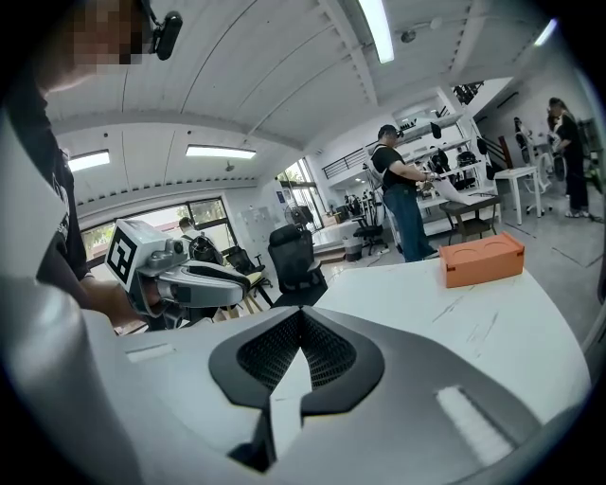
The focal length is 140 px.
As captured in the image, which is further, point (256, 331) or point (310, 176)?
point (310, 176)

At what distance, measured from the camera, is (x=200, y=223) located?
3074 mm

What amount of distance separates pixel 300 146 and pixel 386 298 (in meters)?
3.653

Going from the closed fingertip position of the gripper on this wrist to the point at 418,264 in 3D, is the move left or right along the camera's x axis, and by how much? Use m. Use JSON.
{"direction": "right", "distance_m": 0.465}

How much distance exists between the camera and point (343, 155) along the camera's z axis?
15.415 feet

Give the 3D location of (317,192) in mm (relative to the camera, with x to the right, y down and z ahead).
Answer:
(500, -1611, 4960)

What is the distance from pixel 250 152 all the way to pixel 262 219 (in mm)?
1838

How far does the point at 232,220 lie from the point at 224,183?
102.0 cm

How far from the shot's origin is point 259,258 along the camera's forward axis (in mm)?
3335

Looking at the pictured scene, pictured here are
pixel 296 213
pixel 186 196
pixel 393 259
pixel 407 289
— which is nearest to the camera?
pixel 407 289

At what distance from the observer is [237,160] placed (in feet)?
9.301

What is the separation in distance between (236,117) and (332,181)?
152.27 inches

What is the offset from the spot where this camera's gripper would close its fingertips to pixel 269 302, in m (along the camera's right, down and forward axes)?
(-0.314, 0.554, 1.145)

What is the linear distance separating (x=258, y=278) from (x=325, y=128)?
11.193 feet

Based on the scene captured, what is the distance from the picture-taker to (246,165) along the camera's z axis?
3.228 m

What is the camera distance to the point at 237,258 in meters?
3.144

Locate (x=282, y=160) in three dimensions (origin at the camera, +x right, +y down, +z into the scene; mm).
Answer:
(-562, -2070, 3538)

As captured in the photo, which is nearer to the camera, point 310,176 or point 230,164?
point 230,164

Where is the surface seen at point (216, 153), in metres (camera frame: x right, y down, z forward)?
(-1.308, -1.259, 1.770)

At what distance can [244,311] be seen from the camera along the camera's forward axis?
7.424ft

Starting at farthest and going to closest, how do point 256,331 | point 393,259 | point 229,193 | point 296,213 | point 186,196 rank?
point 296,213 > point 229,193 > point 186,196 > point 393,259 > point 256,331

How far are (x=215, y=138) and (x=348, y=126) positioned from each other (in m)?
2.668

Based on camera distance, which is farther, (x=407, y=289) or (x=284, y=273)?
(x=284, y=273)

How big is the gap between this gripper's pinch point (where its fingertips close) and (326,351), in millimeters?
44

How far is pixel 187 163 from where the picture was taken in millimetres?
2064

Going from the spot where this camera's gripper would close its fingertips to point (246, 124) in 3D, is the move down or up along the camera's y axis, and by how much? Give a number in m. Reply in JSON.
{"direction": "up", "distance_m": 1.910}

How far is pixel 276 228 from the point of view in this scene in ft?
13.231
